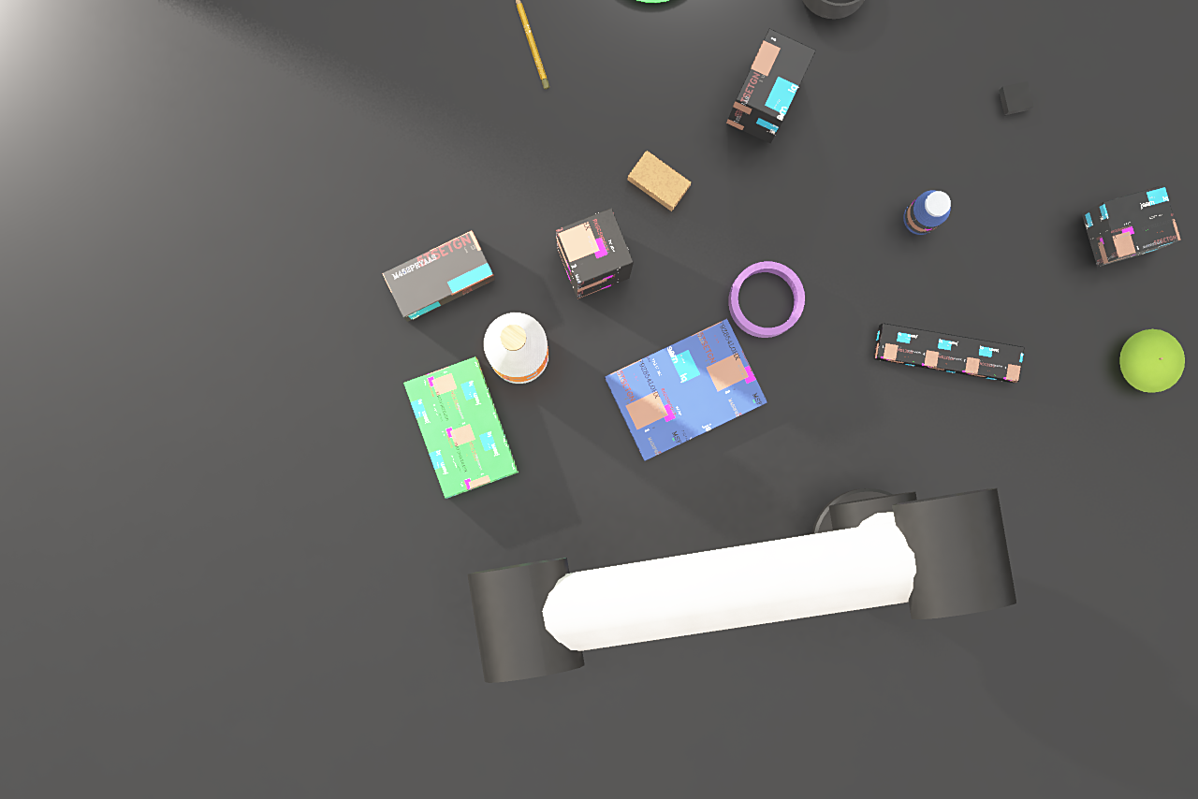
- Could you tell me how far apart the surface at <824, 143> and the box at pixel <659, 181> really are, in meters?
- Approx. 0.22 m.
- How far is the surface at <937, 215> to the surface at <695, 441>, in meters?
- Approx. 0.42 m.
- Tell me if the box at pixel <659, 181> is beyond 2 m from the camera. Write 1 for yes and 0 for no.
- 1
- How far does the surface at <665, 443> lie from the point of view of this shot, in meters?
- Approx. 2.85 m.
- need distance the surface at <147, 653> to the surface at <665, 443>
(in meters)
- Approx. 0.71 m.
